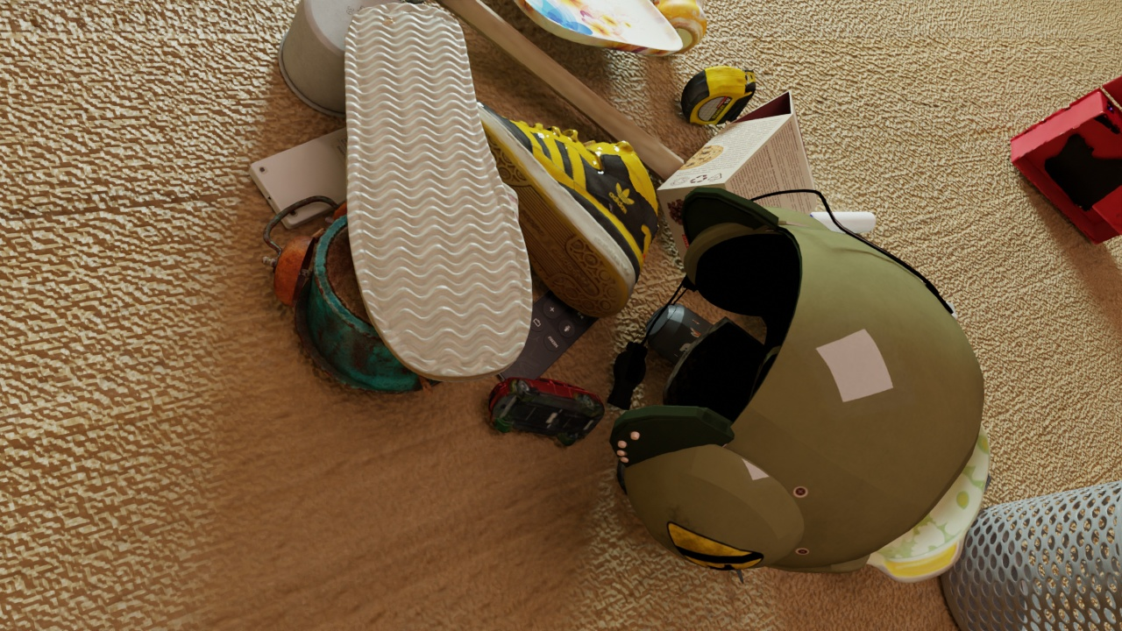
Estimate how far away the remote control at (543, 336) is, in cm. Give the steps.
Edges: (499, 378), (570, 307)
Real span across the line of sight: about 8.0 cm
Span in pixels = sqrt((570 - 499)^2 + (378 - 307)^2) = 100 px
Focal length: about 800 px
Depth = focal length * real span / span in pixels = 800 * 8.0 / 100 = 64.0 cm
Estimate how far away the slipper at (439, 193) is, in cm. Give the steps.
Edges: (391, 4), (463, 379)
Real span across the line of sight: about 24.3 cm
Span in pixels = sqrt((463 - 391)^2 + (379 - 4)^2) = 382 px
Depth = focal length * real span / span in pixels = 800 * 24.3 / 382 = 50.9 cm
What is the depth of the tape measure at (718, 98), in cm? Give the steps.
Edges: (681, 95), (753, 95)
Real span across the line of sight: about 7.1 cm
Span in pixels = 753 - 681 = 72 px
Depth = focal length * real span / span in pixels = 800 * 7.1 / 72 = 78.9 cm
